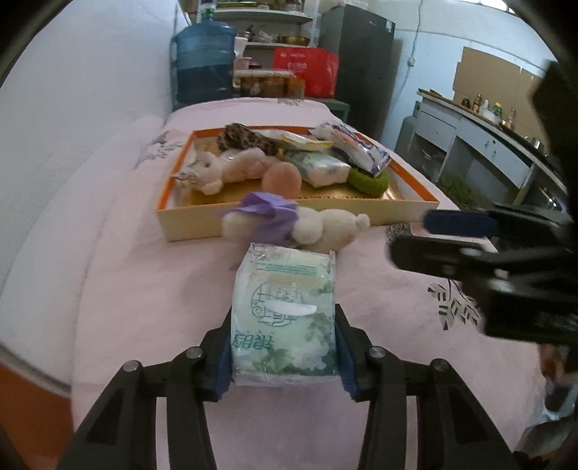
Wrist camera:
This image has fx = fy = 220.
Operator: Tell me the distance from the viewpoint to the soft green-and-white plastic tissue pack at (285, 310). (Unit: mm)
Robot: 101 millimeters
Operator: The soft green-and-white plastic tissue pack at (285, 310) — how wide is it in reality (mm)?
Robot: 49 millimeters
Operator: How far are the shallow orange-rimmed cardboard tray at (198, 222) and the soft green-and-white plastic tissue pack at (285, 310) from each other (mm)?
Robot: 112 millimeters
Operator: Estimate the distance from the camera to the shallow orange-rimmed cardboard tray at (198, 222). (Unit: mm)
Robot: 170 millimeters
